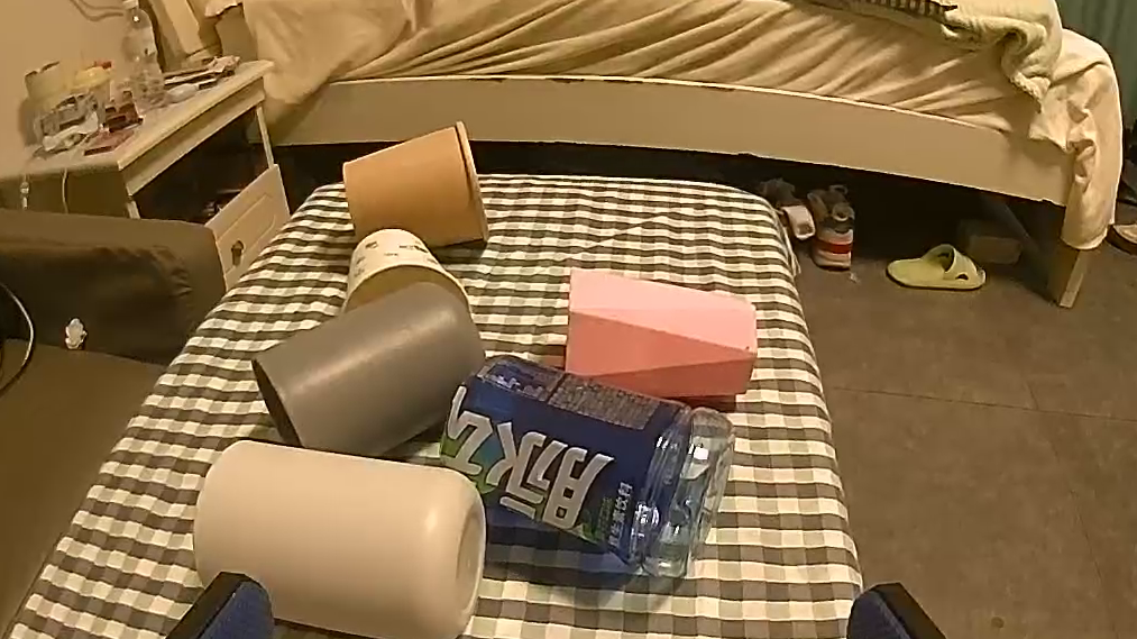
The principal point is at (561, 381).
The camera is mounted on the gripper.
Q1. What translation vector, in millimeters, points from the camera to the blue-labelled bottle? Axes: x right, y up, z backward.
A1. (17, -31, -255)

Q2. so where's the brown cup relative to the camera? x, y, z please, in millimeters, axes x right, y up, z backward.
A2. (-91, 128, -438)

